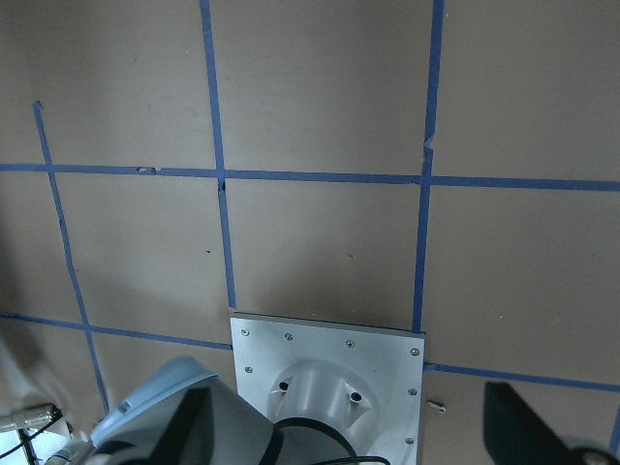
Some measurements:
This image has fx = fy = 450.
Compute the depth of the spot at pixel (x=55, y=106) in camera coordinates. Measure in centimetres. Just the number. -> 56
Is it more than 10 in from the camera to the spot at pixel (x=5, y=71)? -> Yes
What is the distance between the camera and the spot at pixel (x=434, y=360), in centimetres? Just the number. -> 56
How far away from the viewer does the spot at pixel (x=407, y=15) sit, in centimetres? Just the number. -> 43
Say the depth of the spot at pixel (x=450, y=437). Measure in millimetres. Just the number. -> 596
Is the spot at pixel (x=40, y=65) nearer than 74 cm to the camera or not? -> Yes
